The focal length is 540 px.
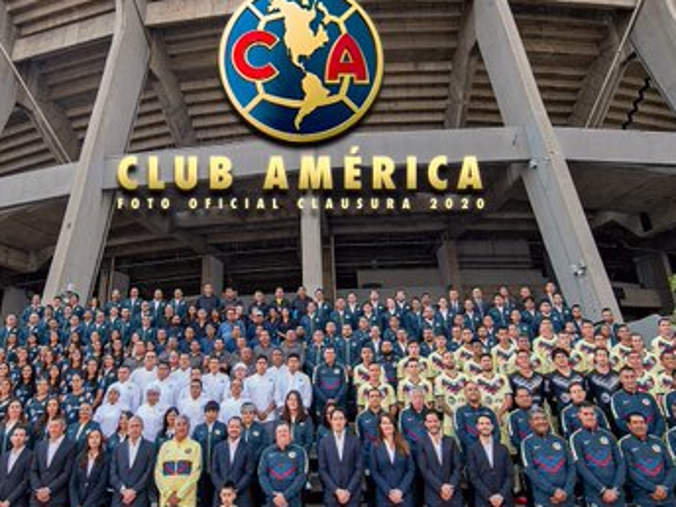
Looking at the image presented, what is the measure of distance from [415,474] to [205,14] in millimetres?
14754

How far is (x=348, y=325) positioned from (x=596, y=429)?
459cm

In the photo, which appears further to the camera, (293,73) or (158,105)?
(158,105)

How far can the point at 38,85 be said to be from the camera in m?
18.0

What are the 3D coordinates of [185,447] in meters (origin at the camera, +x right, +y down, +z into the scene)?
(-1.62, 1.99, 5.78)

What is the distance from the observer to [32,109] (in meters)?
17.6

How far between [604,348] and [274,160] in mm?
9048

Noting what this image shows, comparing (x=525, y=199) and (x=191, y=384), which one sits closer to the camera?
(x=191, y=384)

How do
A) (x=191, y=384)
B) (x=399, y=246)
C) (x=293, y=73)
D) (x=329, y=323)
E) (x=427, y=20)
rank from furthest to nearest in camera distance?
(x=399, y=246) > (x=427, y=20) > (x=293, y=73) > (x=329, y=323) > (x=191, y=384)

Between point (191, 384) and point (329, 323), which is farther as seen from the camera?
point (329, 323)

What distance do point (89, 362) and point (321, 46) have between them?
32.9ft

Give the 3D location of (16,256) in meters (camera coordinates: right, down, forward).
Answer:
(-12.39, 0.10, 19.72)

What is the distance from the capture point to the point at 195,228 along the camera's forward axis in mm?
18914

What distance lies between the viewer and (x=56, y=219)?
17897mm

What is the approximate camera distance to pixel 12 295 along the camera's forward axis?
73.9 feet

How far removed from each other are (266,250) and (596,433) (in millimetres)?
18066

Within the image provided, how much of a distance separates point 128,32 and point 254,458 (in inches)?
548

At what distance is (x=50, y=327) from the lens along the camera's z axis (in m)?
10.8

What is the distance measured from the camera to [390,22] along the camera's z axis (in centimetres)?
1736

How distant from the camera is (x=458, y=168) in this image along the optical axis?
15.3m

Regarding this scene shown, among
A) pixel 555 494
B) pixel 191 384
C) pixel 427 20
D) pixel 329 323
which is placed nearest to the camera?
pixel 555 494

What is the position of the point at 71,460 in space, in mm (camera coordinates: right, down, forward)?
(-2847, 2168, 5755)

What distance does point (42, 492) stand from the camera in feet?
18.1
